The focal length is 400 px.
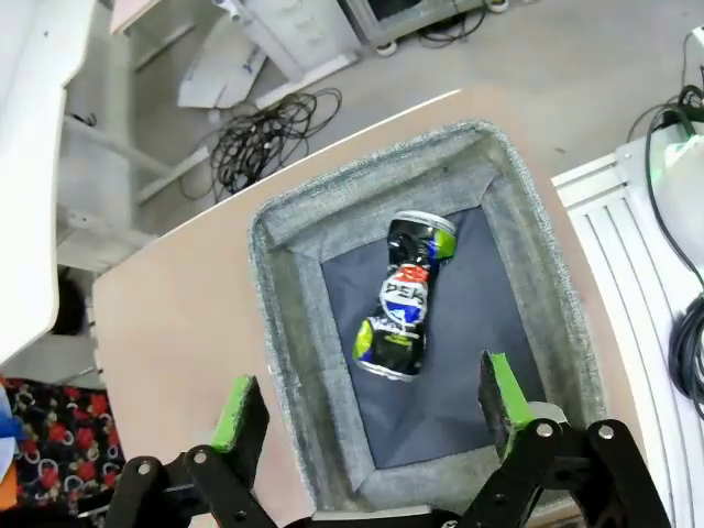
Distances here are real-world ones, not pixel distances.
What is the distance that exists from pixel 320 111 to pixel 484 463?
137.6 centimetres

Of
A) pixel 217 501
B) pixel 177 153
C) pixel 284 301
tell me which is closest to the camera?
pixel 217 501

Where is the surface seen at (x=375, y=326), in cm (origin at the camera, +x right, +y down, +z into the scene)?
(1.8, 4.4, 30.8)

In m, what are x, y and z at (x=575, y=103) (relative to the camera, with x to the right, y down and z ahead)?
(0.742, -0.550, 1.099)

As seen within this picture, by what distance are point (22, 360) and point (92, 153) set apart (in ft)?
3.443

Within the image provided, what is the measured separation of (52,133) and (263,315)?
2.521 ft

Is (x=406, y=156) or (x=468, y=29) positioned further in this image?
(x=468, y=29)

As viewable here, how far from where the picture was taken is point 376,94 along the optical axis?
1355 millimetres

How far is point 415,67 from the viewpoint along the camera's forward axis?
1.320 m

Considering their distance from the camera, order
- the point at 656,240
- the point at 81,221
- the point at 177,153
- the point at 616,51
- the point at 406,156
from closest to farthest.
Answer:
1. the point at 406,156
2. the point at 656,240
3. the point at 81,221
4. the point at 616,51
5. the point at 177,153

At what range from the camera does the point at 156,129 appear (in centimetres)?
173.5

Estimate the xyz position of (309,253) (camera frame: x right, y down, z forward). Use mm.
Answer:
(-40, -16, 378)

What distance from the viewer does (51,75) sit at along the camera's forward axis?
911mm

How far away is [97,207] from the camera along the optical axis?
4.898 feet

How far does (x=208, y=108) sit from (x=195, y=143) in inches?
6.95

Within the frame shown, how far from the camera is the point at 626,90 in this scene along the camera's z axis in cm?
103.8

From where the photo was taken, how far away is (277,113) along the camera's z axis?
4.886ft

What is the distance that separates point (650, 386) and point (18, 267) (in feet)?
3.638

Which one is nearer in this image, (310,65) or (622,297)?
(622,297)

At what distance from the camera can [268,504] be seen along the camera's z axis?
1.205 feet

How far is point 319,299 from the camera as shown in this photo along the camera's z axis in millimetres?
375

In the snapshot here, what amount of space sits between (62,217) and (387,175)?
2.600 feet

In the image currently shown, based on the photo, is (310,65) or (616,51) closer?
(616,51)
